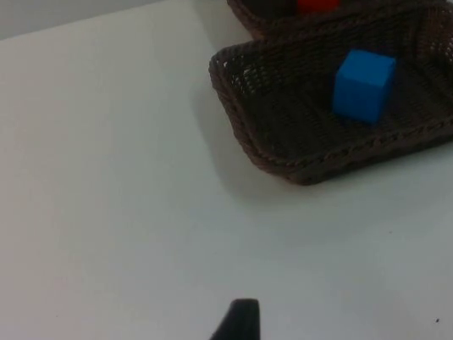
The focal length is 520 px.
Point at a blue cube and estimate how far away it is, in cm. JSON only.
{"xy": [364, 77], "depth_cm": 51.6}
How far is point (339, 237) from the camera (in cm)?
47.3
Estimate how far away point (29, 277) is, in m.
0.454
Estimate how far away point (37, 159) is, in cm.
54.3
